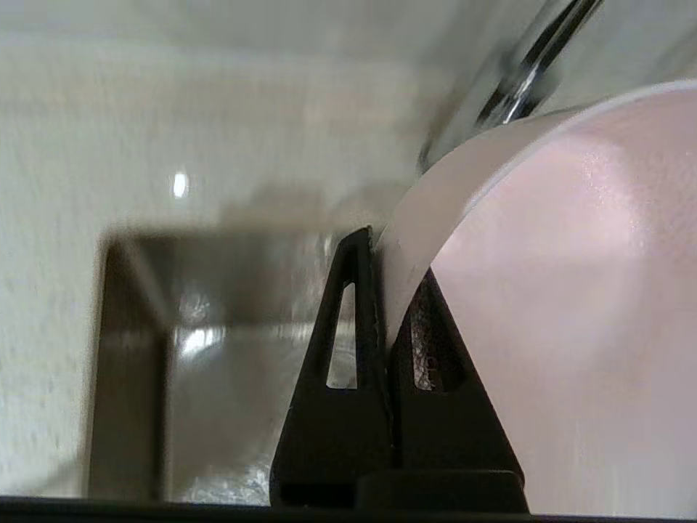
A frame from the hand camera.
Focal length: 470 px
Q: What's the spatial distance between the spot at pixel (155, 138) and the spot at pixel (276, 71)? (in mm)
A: 105 mm
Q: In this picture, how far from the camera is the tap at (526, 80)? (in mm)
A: 295 mm
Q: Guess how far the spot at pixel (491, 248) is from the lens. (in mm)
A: 148 mm
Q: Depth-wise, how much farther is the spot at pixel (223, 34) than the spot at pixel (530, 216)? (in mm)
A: 213 mm
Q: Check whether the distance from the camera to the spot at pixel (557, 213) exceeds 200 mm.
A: nope
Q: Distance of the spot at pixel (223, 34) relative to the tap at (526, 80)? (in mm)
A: 223 mm
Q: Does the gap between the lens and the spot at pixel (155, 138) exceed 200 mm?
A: yep
